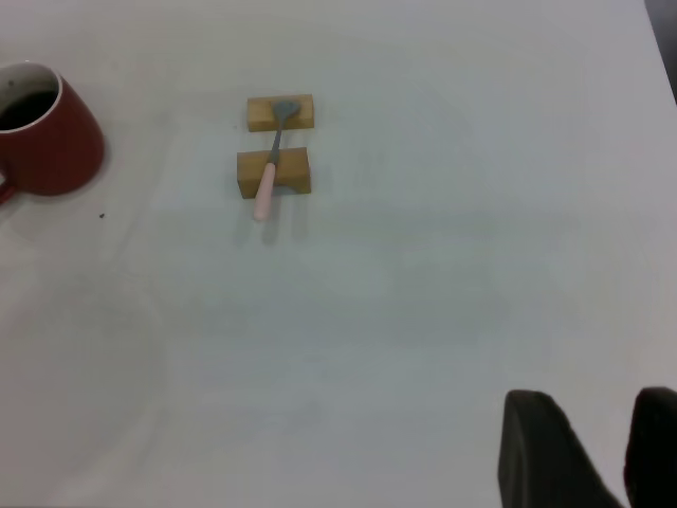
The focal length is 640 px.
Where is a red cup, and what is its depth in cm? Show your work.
Pixel: (53, 153)
Endpoints: (52, 69), (52, 195)
Size in the image = 195 - 69 = 126 px
Physical size ≈ 10.5 cm
Distance = focal length · physical size / size in the image = 640 · 10.5 / 126 = 53.3 cm
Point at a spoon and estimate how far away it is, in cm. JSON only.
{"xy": [286, 108], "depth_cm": 59.6}
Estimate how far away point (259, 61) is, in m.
0.639
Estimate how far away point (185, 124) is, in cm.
60.4
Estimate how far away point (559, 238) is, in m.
0.530
